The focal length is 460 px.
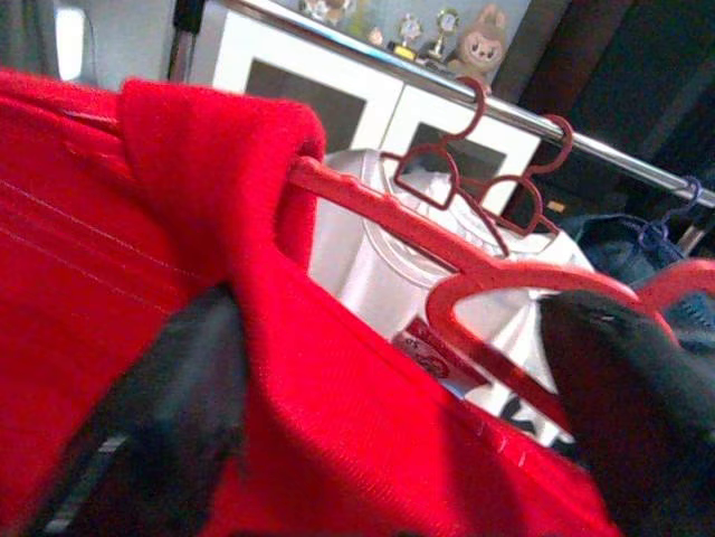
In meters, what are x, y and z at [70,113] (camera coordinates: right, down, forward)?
(-0.067, -0.036, 0.104)

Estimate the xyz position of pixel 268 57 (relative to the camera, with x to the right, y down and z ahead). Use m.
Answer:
(-0.166, -0.379, 0.819)

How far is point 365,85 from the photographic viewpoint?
2.802 feet

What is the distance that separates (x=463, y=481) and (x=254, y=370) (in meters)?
0.047

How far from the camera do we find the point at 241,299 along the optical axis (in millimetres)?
83

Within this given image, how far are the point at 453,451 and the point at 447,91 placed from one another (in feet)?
1.541

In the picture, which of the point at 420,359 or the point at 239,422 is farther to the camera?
the point at 420,359

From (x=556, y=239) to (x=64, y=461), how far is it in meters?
0.547

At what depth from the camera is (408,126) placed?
0.889 meters

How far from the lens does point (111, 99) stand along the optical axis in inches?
4.24

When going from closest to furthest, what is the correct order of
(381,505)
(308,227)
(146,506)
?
1. (146,506)
2. (381,505)
3. (308,227)

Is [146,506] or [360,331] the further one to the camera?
[360,331]

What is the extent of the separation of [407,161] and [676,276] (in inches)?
18.00

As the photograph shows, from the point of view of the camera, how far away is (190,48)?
428mm

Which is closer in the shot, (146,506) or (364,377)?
(146,506)

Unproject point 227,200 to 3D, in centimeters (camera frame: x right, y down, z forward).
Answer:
(-2.7, -1.3, 9.1)

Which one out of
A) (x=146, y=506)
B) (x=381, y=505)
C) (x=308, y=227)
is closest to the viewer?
(x=146, y=506)

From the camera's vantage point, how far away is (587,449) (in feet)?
0.260

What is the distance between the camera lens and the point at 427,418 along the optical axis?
98mm

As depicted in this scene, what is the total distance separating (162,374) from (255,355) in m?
0.020

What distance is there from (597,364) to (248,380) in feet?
0.206

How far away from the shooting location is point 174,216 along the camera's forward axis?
0.105 m

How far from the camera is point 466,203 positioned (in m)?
0.547
